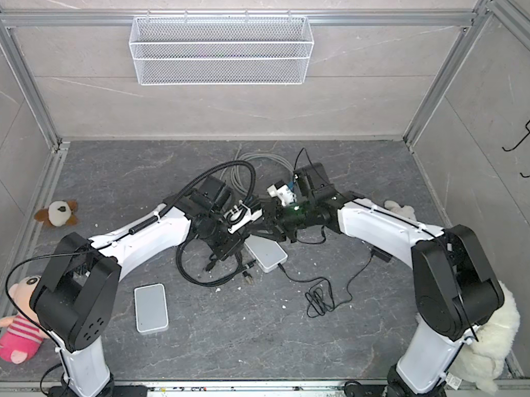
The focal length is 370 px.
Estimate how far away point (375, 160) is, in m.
1.183
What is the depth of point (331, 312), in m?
0.875
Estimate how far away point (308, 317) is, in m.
0.865
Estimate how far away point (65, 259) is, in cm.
48.9
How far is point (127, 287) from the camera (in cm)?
91.4
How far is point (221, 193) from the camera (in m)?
0.741
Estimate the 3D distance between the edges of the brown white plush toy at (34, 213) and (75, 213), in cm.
10.2
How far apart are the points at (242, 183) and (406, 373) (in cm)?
61.9
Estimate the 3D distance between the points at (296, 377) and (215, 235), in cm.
35.3
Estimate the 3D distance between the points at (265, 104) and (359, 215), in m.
0.613
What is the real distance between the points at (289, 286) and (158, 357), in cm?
34.4
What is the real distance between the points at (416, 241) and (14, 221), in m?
1.008
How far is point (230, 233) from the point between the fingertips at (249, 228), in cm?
10.2
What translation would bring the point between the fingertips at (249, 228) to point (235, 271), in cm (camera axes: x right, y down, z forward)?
-2.9, 11.5, 4.3
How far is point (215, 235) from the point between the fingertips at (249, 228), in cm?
14.7
